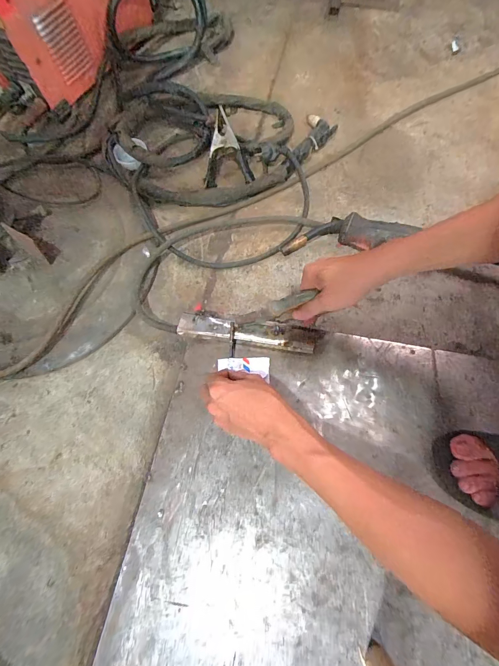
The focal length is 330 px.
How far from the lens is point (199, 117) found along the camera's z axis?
2.270 feet

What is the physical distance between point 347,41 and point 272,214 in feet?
1.78

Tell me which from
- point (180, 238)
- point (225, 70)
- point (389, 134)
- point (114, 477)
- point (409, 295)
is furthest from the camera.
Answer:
point (225, 70)

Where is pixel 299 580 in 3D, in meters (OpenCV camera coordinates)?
(0.058, 0.290, 0.384)

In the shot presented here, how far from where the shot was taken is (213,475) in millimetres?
434

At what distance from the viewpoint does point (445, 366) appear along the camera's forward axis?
0.47m

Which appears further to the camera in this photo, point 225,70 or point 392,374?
point 225,70

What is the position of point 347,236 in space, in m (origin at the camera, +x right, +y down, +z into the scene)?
(0.169, -0.167, 0.566)

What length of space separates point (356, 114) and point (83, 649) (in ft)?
3.30

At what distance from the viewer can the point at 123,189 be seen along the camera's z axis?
64.6 centimetres

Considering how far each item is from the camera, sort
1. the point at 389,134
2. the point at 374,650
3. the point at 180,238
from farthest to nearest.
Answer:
1. the point at 389,134
2. the point at 180,238
3. the point at 374,650

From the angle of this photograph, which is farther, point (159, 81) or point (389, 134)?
point (159, 81)

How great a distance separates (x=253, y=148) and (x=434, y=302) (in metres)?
0.45

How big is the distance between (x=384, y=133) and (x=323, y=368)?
541 mm

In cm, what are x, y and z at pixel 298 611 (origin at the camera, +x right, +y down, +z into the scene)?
(5.6, 31.4, 37.0)

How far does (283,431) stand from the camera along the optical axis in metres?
0.35

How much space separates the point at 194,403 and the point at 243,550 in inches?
7.57

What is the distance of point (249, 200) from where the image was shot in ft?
2.08

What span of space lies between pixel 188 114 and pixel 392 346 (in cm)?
62.4

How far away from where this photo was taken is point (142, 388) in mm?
516

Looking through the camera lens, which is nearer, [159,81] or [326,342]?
[326,342]

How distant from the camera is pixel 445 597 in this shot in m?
0.24

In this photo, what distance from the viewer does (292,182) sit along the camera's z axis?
2.121 ft
